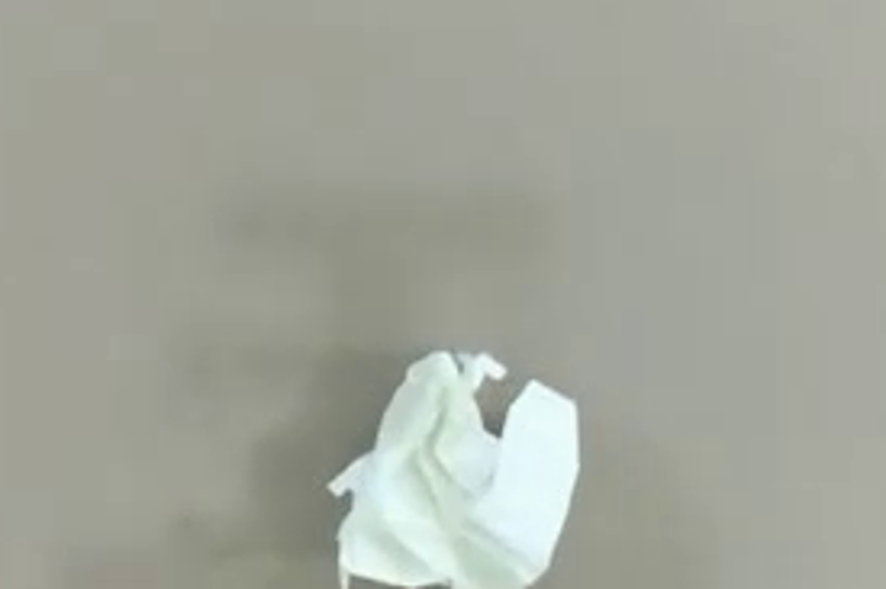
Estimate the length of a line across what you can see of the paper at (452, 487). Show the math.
True span ~ 5.5 cm
Endpoints: (446, 588), (462, 356)
Apparent span = sqrt((462 - 446)**2 + (588 - 356)**2) = 233 px
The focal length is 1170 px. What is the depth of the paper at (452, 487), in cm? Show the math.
Distance from the camera = focal length * true span / apparent span = 1170 * 5.5 / 233 = 27.6 cm
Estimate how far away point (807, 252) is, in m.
0.292
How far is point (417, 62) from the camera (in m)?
0.285
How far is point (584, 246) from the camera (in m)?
0.289
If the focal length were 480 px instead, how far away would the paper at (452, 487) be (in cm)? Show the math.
Distance from the camera = focal length * true span / apparent span = 480 * 5.5 / 233 = 11.3 cm
